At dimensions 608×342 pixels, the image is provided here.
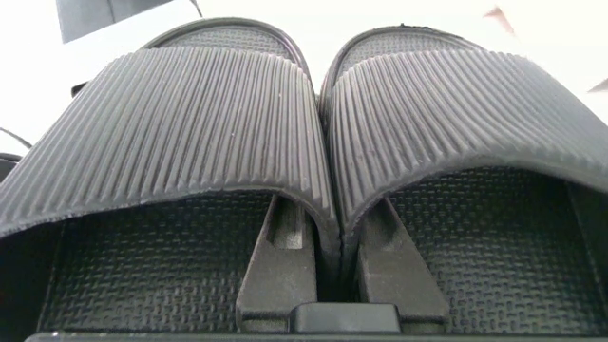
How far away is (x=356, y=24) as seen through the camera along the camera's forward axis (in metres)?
0.698

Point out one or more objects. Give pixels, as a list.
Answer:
- dark ribbed slippers [218, 123]
